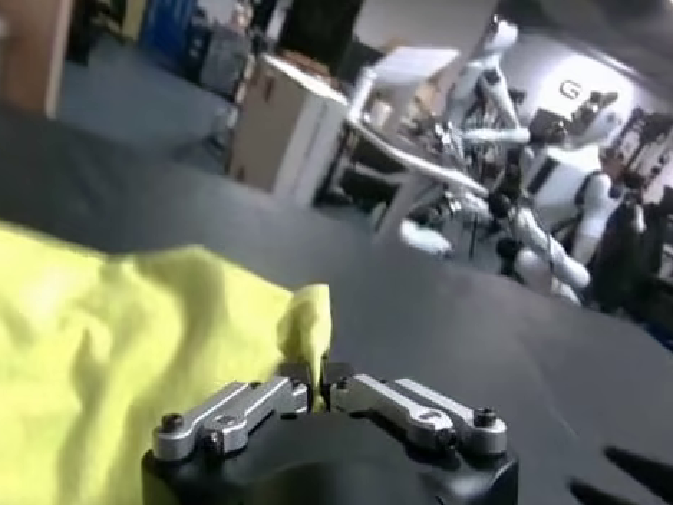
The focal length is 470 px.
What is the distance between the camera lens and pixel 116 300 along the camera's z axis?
26.8 centimetres

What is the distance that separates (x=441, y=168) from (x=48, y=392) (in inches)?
57.08

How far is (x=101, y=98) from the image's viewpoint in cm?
360.2

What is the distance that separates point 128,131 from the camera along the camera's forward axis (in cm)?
316.6

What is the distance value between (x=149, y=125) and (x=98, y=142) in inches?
132.51

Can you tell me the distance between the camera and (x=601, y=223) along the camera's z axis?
6.168ft

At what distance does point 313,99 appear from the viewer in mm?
1143

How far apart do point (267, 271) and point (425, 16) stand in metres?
7.865

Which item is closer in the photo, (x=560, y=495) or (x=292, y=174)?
(x=560, y=495)

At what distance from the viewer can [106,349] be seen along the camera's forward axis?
22.8 centimetres

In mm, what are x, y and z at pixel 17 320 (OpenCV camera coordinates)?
(-158, 34, 219)

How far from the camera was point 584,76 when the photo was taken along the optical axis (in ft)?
24.611

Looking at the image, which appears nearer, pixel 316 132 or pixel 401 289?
pixel 401 289

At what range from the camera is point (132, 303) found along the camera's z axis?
0.883 feet

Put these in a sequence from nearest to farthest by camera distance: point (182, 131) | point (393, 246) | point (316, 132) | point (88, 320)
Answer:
point (88, 320), point (393, 246), point (316, 132), point (182, 131)

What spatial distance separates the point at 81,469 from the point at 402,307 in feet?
1.092

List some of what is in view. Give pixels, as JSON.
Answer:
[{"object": "fabric", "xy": [309, 329]}]

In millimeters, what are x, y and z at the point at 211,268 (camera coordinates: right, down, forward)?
(-76, 10, 280)
